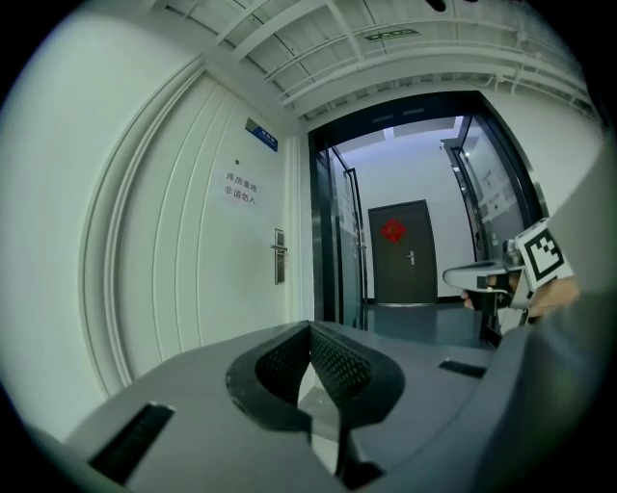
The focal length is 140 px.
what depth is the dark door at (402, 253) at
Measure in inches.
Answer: 121.3 in.
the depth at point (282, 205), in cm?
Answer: 97.5 cm.
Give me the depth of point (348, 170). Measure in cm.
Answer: 190.2 cm.
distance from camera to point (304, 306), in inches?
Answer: 38.5 in.
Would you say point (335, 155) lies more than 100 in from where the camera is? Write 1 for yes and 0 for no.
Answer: 0
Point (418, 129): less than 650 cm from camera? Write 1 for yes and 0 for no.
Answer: 1
